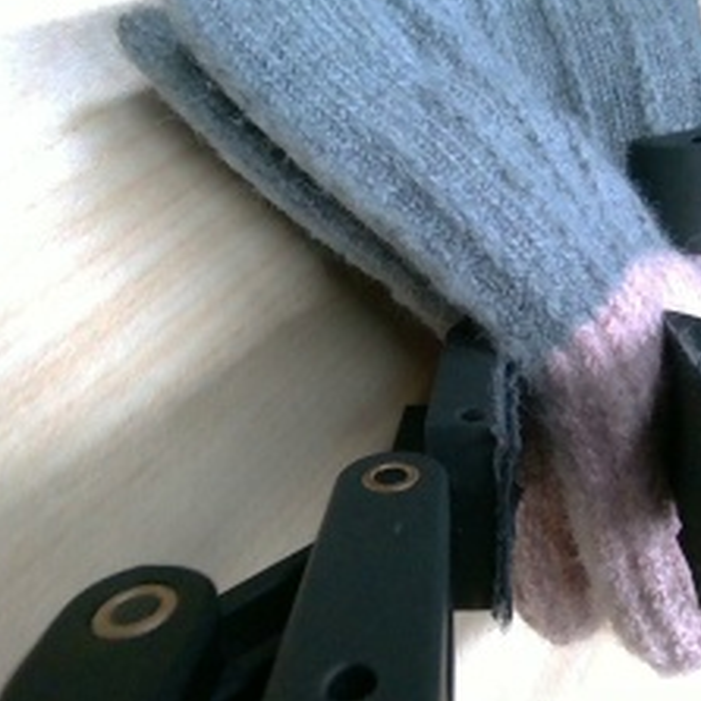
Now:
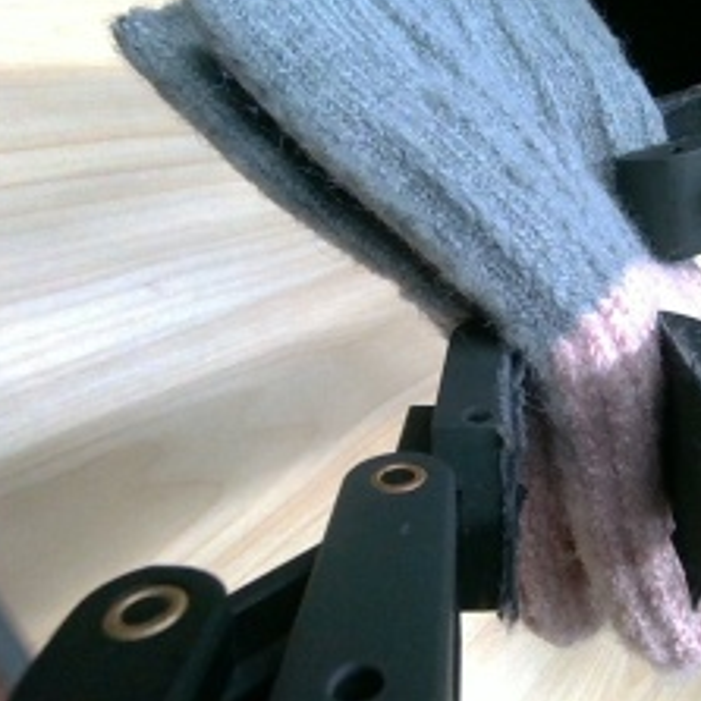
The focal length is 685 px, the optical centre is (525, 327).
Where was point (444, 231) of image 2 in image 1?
moved
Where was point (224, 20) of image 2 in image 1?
moved
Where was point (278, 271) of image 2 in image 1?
out of view
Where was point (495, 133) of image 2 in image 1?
moved
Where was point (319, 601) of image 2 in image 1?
on the gripper
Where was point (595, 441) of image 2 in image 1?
moved
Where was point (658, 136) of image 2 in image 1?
moved
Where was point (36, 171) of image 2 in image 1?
out of view
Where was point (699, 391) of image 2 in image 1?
on the gripper
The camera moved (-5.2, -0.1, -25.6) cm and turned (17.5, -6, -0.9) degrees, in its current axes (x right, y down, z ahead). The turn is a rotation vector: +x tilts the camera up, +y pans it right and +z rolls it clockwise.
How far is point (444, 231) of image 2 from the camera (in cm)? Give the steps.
Match in image 1: it moved, so can't triangulate
Depth by eye: about 8.5 cm
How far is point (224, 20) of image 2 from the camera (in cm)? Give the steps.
Match in image 1: it moved, so can't triangulate
Depth by eye: about 7.7 cm
